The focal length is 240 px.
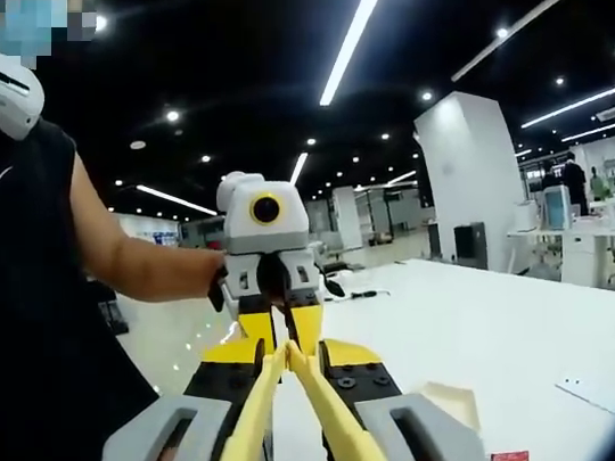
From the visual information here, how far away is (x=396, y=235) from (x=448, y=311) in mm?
5081

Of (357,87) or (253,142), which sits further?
(253,142)

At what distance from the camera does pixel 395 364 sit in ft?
1.80

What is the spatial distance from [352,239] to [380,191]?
1.35 metres

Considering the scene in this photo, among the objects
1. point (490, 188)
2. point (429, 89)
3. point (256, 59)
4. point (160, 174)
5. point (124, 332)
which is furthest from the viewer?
point (160, 174)

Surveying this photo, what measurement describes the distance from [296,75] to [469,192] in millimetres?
2459

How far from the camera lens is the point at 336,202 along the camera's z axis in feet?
18.21

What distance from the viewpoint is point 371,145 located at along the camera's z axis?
4.28 metres

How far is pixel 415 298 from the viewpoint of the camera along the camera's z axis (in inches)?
39.55

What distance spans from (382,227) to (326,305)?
4785 mm

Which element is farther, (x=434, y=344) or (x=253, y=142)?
(x=253, y=142)

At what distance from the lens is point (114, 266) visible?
0.27 metres

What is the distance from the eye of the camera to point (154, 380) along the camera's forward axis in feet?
5.46

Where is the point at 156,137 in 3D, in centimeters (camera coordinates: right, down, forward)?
(-214.1, -136.3, 278.0)

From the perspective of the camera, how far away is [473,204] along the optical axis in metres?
2.46

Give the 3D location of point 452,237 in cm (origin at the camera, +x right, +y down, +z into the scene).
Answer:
(201.9, 8.5, 291.4)

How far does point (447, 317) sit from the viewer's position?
73.7 centimetres
